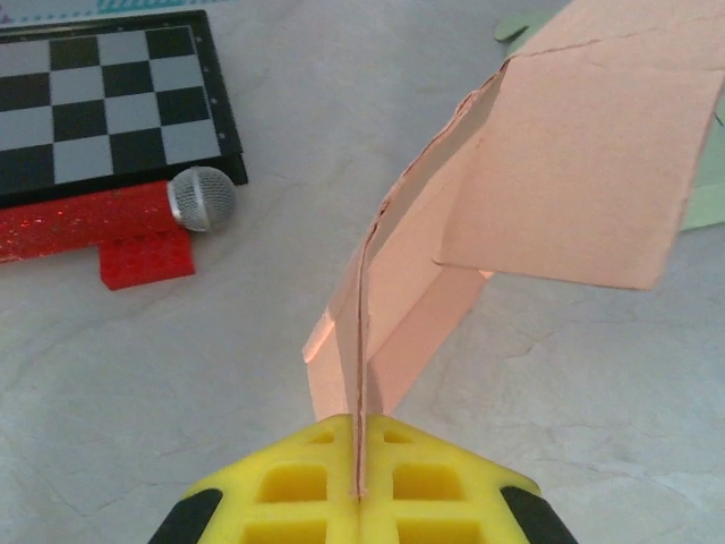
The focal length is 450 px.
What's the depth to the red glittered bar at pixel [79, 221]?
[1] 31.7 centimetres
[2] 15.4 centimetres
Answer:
1
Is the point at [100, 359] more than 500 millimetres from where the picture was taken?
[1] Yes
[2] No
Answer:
2
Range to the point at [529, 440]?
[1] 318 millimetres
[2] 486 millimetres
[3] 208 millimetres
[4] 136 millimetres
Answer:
1
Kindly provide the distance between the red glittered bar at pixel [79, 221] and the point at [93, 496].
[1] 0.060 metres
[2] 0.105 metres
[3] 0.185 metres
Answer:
3
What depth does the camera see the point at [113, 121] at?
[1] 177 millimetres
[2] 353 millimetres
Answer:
2
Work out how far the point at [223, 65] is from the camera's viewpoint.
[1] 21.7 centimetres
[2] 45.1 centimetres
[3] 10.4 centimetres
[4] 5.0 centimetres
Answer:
2
